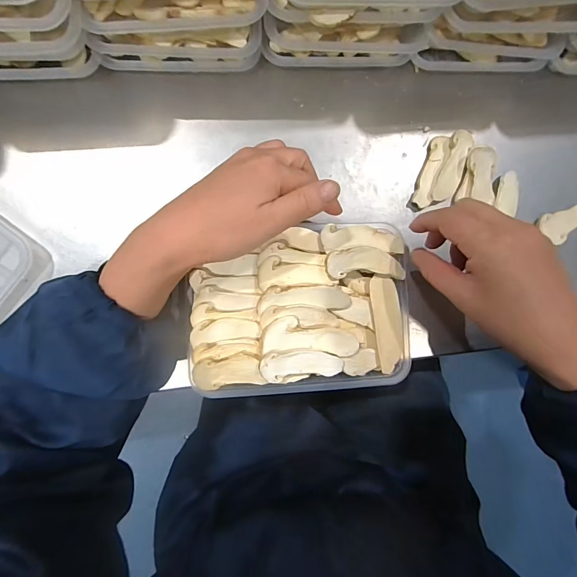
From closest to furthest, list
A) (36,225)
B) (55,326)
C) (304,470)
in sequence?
(55,326), (36,225), (304,470)

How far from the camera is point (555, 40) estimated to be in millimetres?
311

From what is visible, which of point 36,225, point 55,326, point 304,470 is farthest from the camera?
point 304,470

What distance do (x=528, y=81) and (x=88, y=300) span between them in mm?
436

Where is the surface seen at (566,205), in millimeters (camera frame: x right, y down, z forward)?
(269, -81, 344)

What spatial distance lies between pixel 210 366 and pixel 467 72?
1.168ft

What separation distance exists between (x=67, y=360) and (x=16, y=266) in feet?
0.426

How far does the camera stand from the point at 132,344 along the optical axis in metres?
0.226

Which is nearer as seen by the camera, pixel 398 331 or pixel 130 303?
pixel 130 303

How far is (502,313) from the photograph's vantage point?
9.10 inches

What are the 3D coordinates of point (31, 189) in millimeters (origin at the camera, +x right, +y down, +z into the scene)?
(-215, -84, 294)

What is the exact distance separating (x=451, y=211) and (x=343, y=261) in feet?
0.280

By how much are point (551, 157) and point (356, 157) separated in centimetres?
19.9

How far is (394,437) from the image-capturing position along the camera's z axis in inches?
16.21

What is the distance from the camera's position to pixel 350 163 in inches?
12.68

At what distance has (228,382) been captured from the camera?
0.285m

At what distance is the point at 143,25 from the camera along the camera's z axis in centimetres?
24.5

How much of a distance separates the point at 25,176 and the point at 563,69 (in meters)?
0.500

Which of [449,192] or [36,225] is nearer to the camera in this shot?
[36,225]

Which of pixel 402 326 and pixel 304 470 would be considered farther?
pixel 304 470

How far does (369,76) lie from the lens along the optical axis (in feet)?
1.064

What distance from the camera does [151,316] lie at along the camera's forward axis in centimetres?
24.0

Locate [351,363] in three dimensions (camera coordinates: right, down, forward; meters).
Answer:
(0.052, 0.062, 0.297)
